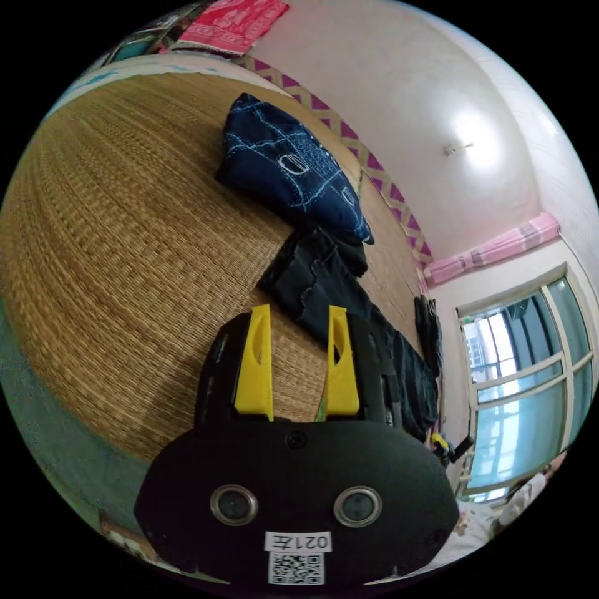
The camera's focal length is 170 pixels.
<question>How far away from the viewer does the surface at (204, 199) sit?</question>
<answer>6.8 inches.</answer>
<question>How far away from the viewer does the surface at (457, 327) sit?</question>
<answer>56.1 inches.</answer>
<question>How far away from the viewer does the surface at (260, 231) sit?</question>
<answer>8.9 inches.</answer>
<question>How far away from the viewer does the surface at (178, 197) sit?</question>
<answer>5.8 inches.</answer>
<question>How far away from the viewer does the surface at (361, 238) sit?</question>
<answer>14.0 inches.</answer>
